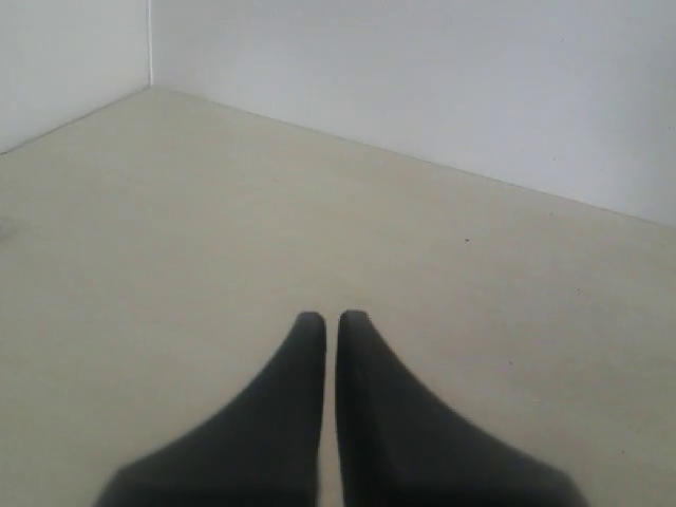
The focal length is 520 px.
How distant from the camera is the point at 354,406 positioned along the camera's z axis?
80 millimetres

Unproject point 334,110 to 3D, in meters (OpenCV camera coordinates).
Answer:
(-0.002, -0.154, 0.667)

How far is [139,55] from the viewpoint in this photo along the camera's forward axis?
67.9cm

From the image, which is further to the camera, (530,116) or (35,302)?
(530,116)

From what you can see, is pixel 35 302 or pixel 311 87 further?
pixel 311 87

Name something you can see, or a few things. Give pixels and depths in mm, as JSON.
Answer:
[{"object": "table", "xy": [211, 222], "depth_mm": 477}]

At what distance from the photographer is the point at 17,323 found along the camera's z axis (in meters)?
0.343

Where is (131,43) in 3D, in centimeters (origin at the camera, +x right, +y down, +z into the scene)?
(-25.7, -23.4, 65.8)

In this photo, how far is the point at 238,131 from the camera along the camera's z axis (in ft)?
2.147

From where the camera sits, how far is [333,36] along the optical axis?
0.617m

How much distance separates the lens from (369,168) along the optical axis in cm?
62.9

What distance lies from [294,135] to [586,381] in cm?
43.9

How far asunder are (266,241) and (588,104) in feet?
1.258

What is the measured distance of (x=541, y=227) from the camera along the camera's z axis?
0.578 m

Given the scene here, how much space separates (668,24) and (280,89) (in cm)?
42.8

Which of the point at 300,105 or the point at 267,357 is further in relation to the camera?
the point at 300,105

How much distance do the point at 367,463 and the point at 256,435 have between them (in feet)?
0.047

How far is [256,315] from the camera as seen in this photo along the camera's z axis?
38.6 centimetres
